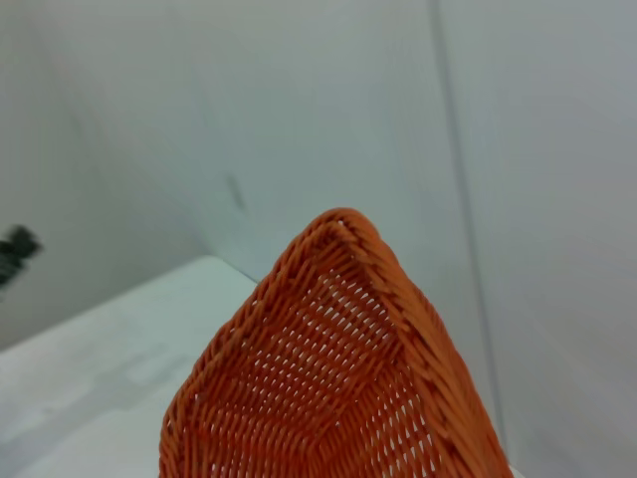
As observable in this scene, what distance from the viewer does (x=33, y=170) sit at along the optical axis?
3.520 ft

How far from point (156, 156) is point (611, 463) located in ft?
2.387

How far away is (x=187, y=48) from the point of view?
628 millimetres

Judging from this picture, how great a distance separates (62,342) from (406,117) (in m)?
0.629

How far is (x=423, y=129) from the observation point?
14.53 inches

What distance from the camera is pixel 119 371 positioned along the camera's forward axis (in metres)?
0.718

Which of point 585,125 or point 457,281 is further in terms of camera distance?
point 457,281

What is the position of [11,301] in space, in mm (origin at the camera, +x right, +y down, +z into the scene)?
(-563, 109, 1091)

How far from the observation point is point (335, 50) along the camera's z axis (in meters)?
0.410

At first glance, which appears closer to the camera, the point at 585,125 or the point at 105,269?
the point at 585,125

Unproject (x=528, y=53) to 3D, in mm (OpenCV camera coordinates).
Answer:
(94, -87, 282)

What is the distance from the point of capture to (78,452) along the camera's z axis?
0.612m

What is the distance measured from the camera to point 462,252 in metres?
0.391

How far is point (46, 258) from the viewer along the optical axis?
44.06 inches

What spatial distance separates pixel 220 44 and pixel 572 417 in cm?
42.5

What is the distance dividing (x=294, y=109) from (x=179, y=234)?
0.551m

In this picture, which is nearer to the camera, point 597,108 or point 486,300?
point 597,108
